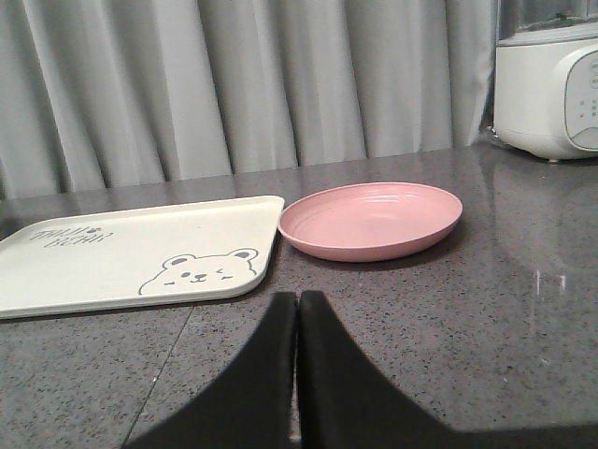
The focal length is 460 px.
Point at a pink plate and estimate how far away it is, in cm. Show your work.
Location: (370, 222)
Edges: (279, 222), (456, 222)
Span in the image = 456 − 279 = 177 px
True span ≈ 18.8 cm
Depth = focal length × true span / span in the image = 460 × 18.8 / 177 = 48.9 cm
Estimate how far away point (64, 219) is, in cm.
68.5
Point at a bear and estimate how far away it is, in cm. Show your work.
Location: (188, 271)
Edges: (154, 276), (251, 266)
Span in the image = √((251 − 154)² + (276 − 266)²) = 98 px
True span ≈ 10.0 cm
Depth = focal length × true span / span in the image = 460 × 10.0 / 98 = 46.9 cm
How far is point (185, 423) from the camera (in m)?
0.063
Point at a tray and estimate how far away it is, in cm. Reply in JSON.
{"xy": [198, 252], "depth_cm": 52.1}
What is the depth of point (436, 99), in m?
0.819
